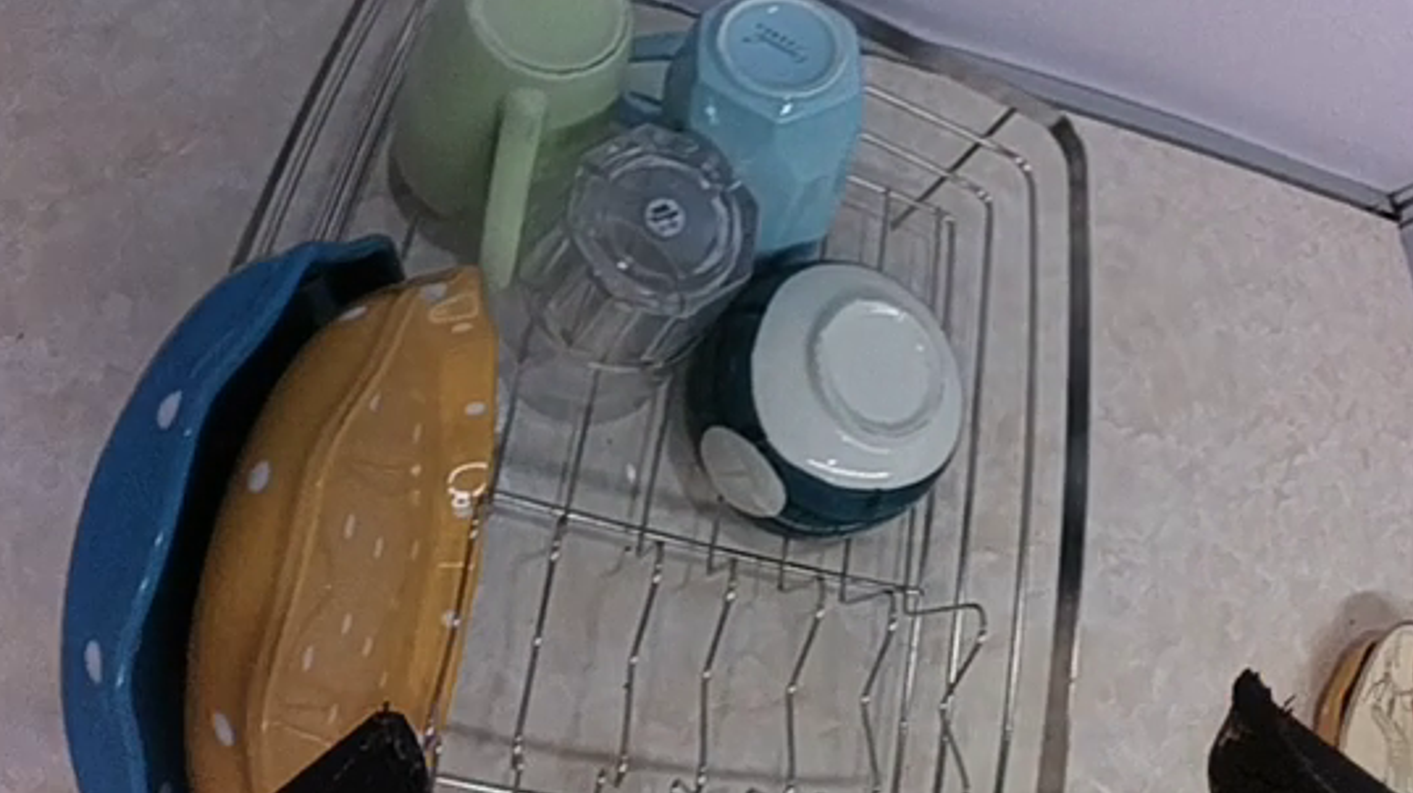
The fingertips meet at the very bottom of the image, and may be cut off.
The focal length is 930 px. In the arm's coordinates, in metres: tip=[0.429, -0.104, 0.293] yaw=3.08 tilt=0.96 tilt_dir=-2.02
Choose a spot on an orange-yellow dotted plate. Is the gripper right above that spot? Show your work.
Orange-yellow dotted plate: at (340, 573)
Where the gripper would land: (474, 699)
Offset right in the image ≈ -0.053 m
Offset up in the image ≈ 0.027 m
Image right, in the arm's axes = (cos(yaw), sin(yaw)) = (cos(3.08), sin(3.08)) = (-0.998, 0.062)
Image up, in the arm's axes = (-sin(yaw), cos(yaw)) = (-0.062, -0.998)
Move = offset right × image right + offset up × image up = -0.053 × (-0.998, 0.062) + 0.027 × (-0.062, -0.998) = (0.051, -0.030) m
Goal = tip + move = (0.429, -0.104) + (0.051, -0.030) = (0.480, -0.134) m
Distance to move = √(0.051² + (-0.030)²) = 0.059 m
Lined up (within 0.02 m)? 0.059 ≥ 0.02, so no
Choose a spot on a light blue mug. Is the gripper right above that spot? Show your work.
Light blue mug: at (765, 69)
Where the gripper would land: (474, 699)
Offset right in the image ≈ 0.056 m
Offset up in the image ≈ 0.206 m
Image right, in the arm's axes = (cos(yaw), sin(yaw)) = (cos(3.08), sin(3.08)) = (-0.998, 0.062)
Image up, in the arm's axes = (-sin(yaw), cos(yaw)) = (-0.062, -0.998)
Move = offset right × image right + offset up × image up = 0.056 × (-0.998, 0.062) + 0.206 × (-0.062, -0.998) = (-0.069, -0.202) m
Goal = tip + move = (0.429, -0.104) + (-0.069, -0.202) = (0.360, -0.306) m
Distance to move = √((-0.069)² + (-0.202)²) = 0.213 m
Lined up (within 0.02 m)? 0.213 ≥ 0.02, so no
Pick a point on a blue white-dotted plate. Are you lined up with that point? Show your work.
Blue white-dotted plate: at (164, 463)
Where the gripper would land: (474, 699)
Offset right in the image ≈ -0.090 m
Offset up in the image ≈ 0.042 m
Image right, in the arm's axes = (cos(yaw), sin(yaw)) = (cos(3.08), sin(3.08)) = (-0.998, 0.062)
Image up, in the arm's axes = (-sin(yaw), cos(yaw)) = (-0.062, -0.998)
Move = offset right × image right + offset up × image up = -0.090 × (-0.998, 0.062) + 0.042 × (-0.062, -0.998) = (0.087, -0.047) m
Goal = tip + move = (0.429, -0.104) + (0.087, -0.047) = (0.516, -0.151) m
Distance to move = √(0.087² + (-0.047)²) = 0.099 m
Lined up (within 0.02 m)? 0.099 ≥ 0.02, so no
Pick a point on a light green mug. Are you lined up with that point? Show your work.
Light green mug: at (521, 56)
Where the gripper would land: (474, 699)
Offset right in the image ≈ -0.024 m (measured in the arm's xy plane; from this camera angle, the point appears right of the landing spot)
Offset up in the image ≈ 0.192 m
Image right, in the arm's axes = (cos(yaw), sin(yaw)) = (cos(3.08), sin(3.08)) = (-0.998, 0.062)
Image up, in the arm's axes = (-sin(yaw), cos(yaw)) = (-0.062, -0.998)
Move = offset right × image right + offset up × image up = -0.024 × (-0.998, 0.062) + 0.192 × (-0.062, -0.998) = (0.012, -0.193) m
Goal = tip + move = (0.429, -0.104) + (0.012, -0.193) = (0.441, -0.297) m
Distance to move = √(0.012² + (-0.193)²) = 0.193 m
Lined up (within 0.02 m)? 0.193 ≥ 0.02, so no
